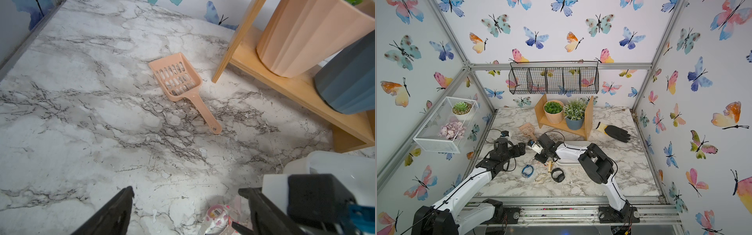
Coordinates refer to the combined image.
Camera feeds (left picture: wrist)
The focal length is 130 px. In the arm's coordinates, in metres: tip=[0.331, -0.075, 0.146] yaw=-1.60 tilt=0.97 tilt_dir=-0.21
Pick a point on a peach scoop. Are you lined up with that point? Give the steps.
Peach scoop: at (176, 79)
Going straight down, the gripper lands at: (168, 194)
Error right in the image ≈ 0.002 m
Error up in the image ≈ 0.214 m
Image right, in the arm's axes = (cos(yaw), sin(yaw)) = (cos(-1.60), sin(-1.60)) = (-0.029, -1.000)
Image up, in the arm's axes = (-sin(yaw), cos(yaw)) = (1.000, -0.029)
Move = error right * image right + error up * image up = 0.002 * (-0.029, -1.000) + 0.214 * (1.000, -0.029) = (0.214, -0.008) m
Goal = tip + move = (0.331, -0.075) + (0.214, -0.008) = (0.545, -0.083) m
Length of the move = sqrt(0.214^2 + (-0.008)^2) = 0.214 m
Lined up (within 0.02 m)? 0.214 >= 0.02, so no
